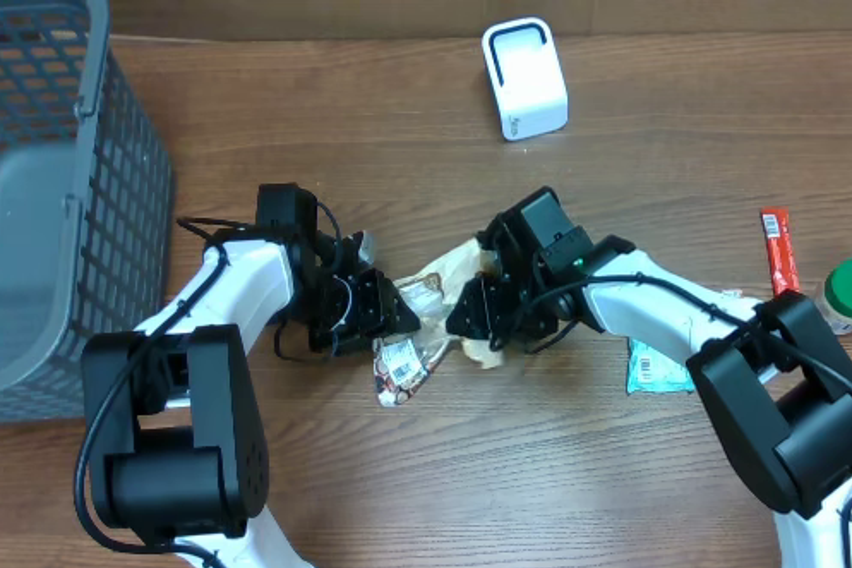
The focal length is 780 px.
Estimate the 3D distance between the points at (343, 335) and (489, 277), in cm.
16.7
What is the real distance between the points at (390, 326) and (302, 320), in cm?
9.4
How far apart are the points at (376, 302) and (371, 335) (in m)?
0.04
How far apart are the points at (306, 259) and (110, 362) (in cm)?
24.5
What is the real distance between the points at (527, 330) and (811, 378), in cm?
36.3
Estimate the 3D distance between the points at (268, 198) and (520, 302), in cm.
27.1
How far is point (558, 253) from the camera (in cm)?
74.9
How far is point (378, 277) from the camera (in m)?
0.83
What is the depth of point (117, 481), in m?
0.48
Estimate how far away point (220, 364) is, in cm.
47.9
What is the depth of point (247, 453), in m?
0.49
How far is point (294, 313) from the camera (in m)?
0.76
